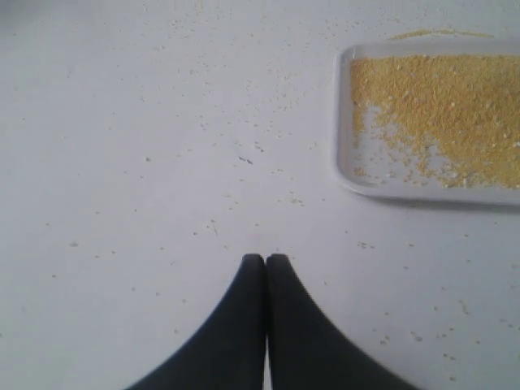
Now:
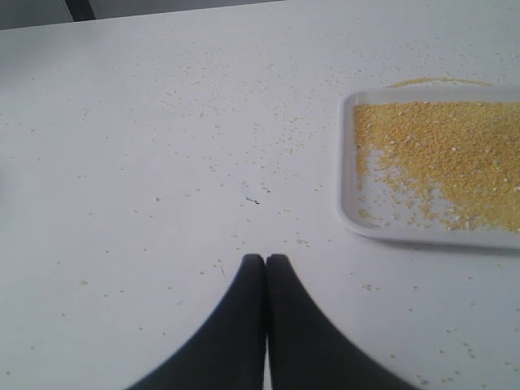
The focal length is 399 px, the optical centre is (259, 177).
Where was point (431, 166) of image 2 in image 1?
[429, 123]
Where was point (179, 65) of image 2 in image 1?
[166, 18]
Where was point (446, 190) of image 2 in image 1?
[444, 147]
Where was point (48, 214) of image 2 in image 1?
[34, 176]
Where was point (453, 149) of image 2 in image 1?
[453, 104]
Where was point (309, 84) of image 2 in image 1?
[304, 37]
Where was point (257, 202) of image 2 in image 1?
[250, 162]
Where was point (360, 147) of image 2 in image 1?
[356, 104]
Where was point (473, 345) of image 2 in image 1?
[467, 301]
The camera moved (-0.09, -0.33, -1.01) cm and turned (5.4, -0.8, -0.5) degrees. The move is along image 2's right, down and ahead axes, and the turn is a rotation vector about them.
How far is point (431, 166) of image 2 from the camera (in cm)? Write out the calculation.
Match in image 1: (429, 123)
Lens distortion: small
Corrected for the turn = (429, 123) rotated by (-5.4, 0.8, 0.5) degrees = (435, 162)
Disparity in x = 435 − 431 = 4 px, too small to triangulate
Estimated depth ≈ 33.4 cm
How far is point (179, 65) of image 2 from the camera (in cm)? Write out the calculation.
Match in image 1: (166, 18)
Lens distortion: small
Corrected for the turn = (166, 18) rotated by (-5.4, 0.8, 0.5) degrees = (176, 60)
Disparity in y = 60 − 65 = -5 px, too small to triangulate
Estimated depth ≈ 53.4 cm
